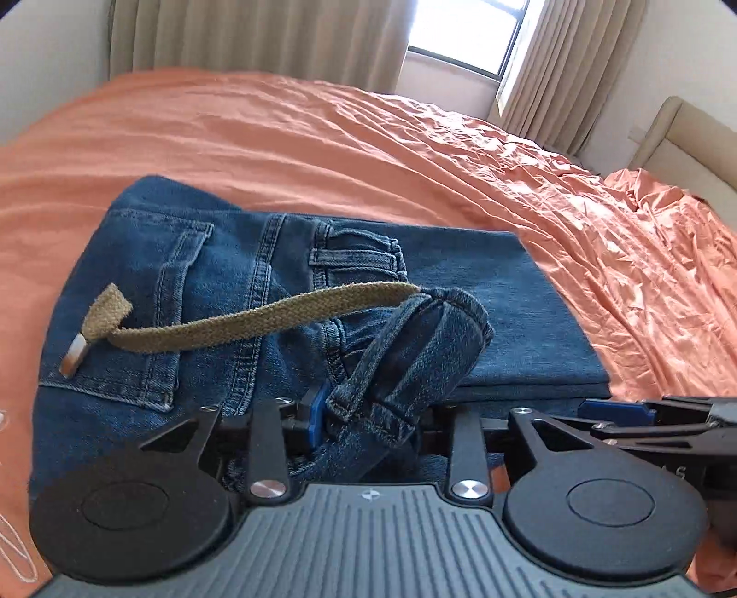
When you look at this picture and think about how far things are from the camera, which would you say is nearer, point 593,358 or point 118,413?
Point 118,413
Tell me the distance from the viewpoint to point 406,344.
Around 11.4 centimeters
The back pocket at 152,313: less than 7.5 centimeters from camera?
No
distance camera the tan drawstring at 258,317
Around 14.2 centimeters
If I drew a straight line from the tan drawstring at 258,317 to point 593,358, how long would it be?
Around 29.8 centimeters
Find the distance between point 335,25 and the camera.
Around 107.2 centimeters
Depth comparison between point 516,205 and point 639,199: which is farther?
Point 639,199
